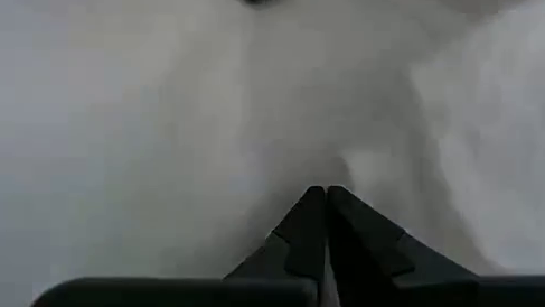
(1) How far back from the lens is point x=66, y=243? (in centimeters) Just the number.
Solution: 12.6
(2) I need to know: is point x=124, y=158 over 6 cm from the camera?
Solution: Yes
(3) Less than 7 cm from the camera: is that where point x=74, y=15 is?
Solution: No
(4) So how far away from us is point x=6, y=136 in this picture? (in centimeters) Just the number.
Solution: 13.1
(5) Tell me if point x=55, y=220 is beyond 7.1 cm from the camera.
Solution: Yes
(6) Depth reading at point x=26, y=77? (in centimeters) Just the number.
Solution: 13.7
